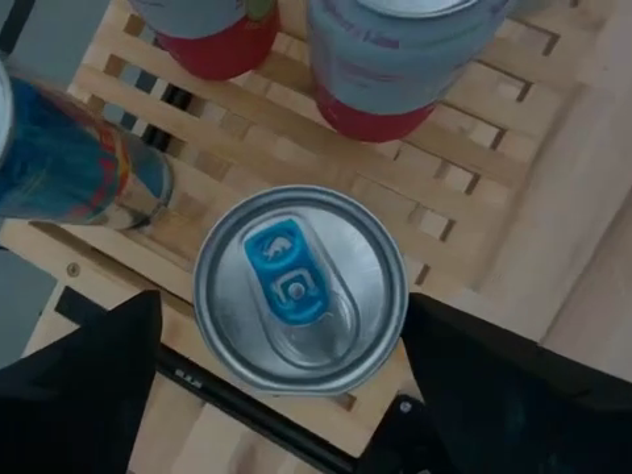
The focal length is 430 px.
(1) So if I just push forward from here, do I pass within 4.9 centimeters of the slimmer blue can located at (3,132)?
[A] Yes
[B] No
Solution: [B] No
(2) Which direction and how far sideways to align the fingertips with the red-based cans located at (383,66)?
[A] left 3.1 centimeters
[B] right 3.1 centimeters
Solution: [B] right 3.1 centimeters
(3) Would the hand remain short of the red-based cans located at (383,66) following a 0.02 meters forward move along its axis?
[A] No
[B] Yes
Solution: [B] Yes
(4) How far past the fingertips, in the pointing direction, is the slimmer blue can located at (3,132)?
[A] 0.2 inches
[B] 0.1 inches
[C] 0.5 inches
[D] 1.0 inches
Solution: [D] 1.0 inches
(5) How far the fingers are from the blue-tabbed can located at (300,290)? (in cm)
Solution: 1.2 centimeters
